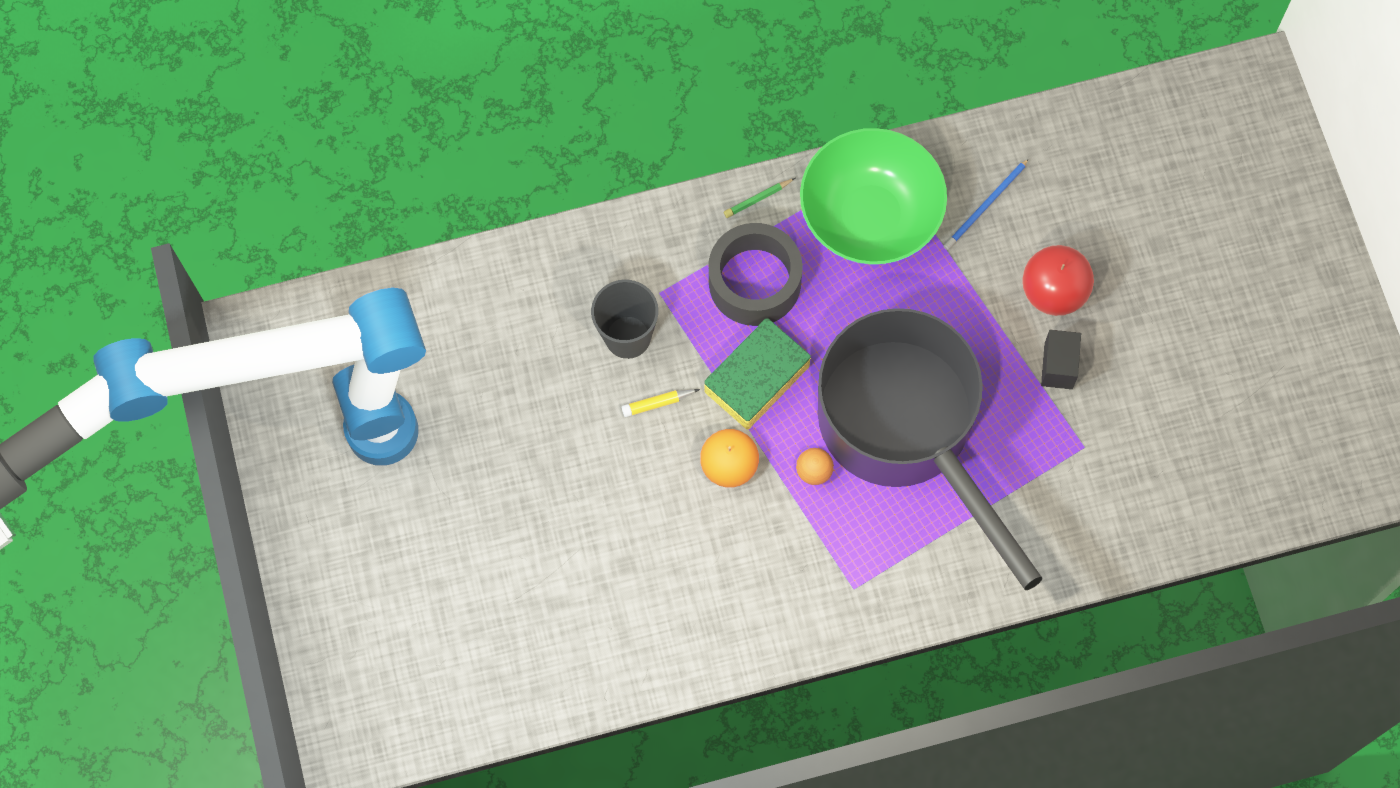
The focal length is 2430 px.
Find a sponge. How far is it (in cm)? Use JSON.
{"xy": [757, 373], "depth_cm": 258.4}
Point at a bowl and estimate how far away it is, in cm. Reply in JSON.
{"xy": [873, 196], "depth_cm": 267.9}
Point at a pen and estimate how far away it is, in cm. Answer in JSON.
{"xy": [985, 205], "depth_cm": 267.0}
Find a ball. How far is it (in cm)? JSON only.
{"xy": [814, 466], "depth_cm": 254.7}
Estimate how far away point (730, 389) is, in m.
2.58
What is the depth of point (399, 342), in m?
2.31
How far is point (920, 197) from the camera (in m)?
2.67
